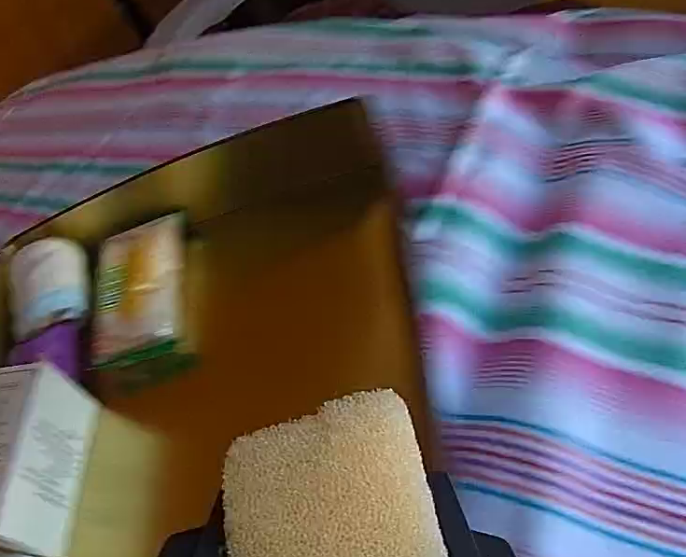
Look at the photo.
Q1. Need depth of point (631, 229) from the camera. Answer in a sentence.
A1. The camera is 10.3 in from point (631, 229).

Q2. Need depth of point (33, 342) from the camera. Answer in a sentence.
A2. The camera is 12.2 in from point (33, 342).

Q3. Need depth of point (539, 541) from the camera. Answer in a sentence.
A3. The camera is 7.4 in from point (539, 541).

